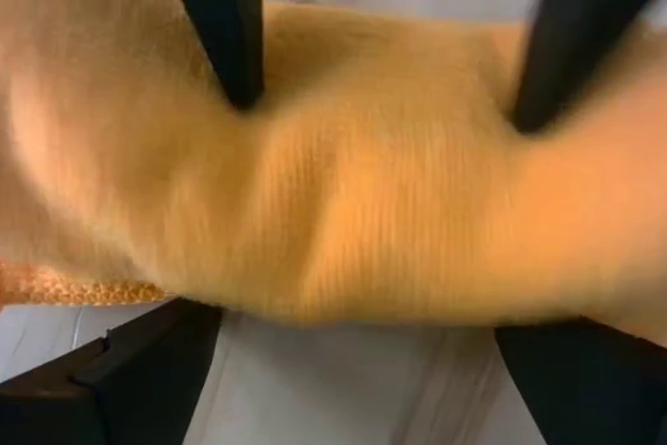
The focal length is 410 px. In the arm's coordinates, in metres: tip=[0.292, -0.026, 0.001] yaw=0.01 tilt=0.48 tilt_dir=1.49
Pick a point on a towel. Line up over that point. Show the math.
Towel: pixel (359, 203)
Spot straight below the gripper: (357, 304)
Offset right in the image ≈ -0.005 m
Offset up in the image ≈ 0.019 m
Image right, in the arm's axes = (cos(yaw), sin(yaw)) = (cos(0.01), sin(0.01)) = (1.000, 0.010)
Image up, in the arm's axes = (-sin(yaw), cos(yaw)) = (-0.010, 1.000)
Move = offset right × image right + offset up × image up = -0.005 × (1.000, 0.010) + 0.019 × (-0.010, 1.000) = (-0.005, 0.019) m
Goal = tip + move = (0.292, -0.026) + (-0.005, 0.019) = (0.287, -0.007) m
Length of the move = √((-0.005)² + 0.019²) = 0.01965 m
Already lined up (within 0.02 m)? 0.01965 < 0.02, so yes
